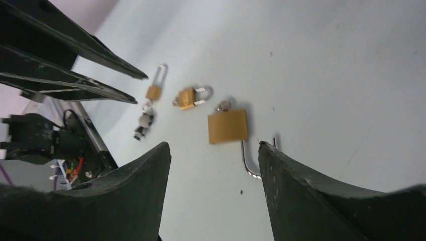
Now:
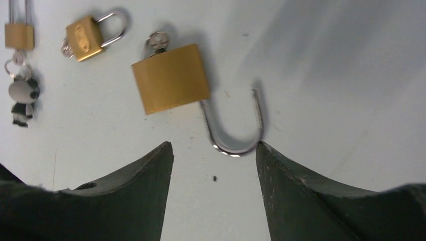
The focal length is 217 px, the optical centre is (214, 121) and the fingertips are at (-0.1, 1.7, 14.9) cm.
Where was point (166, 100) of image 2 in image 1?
[222, 137]
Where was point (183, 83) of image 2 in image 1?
[234, 129]
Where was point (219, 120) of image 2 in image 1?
[251, 154]
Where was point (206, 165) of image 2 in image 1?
[237, 182]
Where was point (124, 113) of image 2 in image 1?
[196, 142]
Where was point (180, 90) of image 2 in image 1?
[231, 133]
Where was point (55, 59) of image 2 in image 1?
[167, 107]
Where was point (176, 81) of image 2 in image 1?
[230, 127]
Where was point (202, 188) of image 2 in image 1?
[232, 198]
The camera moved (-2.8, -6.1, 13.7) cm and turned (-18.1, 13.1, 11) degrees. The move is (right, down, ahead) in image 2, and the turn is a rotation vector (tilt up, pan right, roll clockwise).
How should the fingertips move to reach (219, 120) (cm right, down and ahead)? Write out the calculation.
Same point in image 1: (251, 154)
Lens distortion: small
With the camera's turn undone = (251, 154) rotated by (18.1, -13.1, -11) degrees = (200, 82)
Parallax in y = 82 - 120 = -38 px
Pixels from centre = 82 - 121 = -39 px
Depth = (focal length * move down - pixels from centre * move ahead) / parallax = (217 * (-6.1) - (-39) * 13.7) / (-38) = (-1323.7 - (-534.3)) / (-38) = -789.4 / (-38) = 20.8 cm
Right of the camera = (x - centre x) * depth / focal length = (219 - 214) * 20.8 / 217 = 0.5 cm
Down from the camera = (y - centre y) * depth / focal length = (120 - 121) * 20.8 / 217 = -0.1 cm
Offset = (right, down, depth) - fingertips = (0.5, -0.1, 20.8) - (-0.1, 1.7, 14.9) = (0.6, -1.8, 5.9) cm
If I closed now, would that point be between the fingertips? no
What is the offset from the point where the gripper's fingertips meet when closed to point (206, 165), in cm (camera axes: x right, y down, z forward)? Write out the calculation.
Same point in image 1: (237, 182)
Lens distortion: small
With the camera's turn undone = (237, 182) rotated by (18.1, -13.1, -11) degrees = (191, 111)
Parallax in y = 111 - 165 = -54 px
Pixels from centre = 111 - 121 = -10 px
Depth = (focal length * move down - pixels from centre * move ahead) / parallax = (217 * (-6.1) - (-10) * 13.7) / (-54) = (-1323.7 - (-137)) / (-54) = -1186.7 / (-54) = 22.0 cm
Right of the camera = (x - centre x) * depth / focal length = (206 - 214) * 22.0 / 217 = -0.8 cm
Down from the camera = (y - centre y) * depth / focal length = (165 - 121) * 22.0 / 217 = 4.5 cm
Offset = (right, down, depth) - fingertips = (-0.8, 4.5, 22.0) - (-0.1, 1.7, 14.9) = (-0.7, 2.8, 7.1) cm
If I closed now, would that point be between the fingertips? no
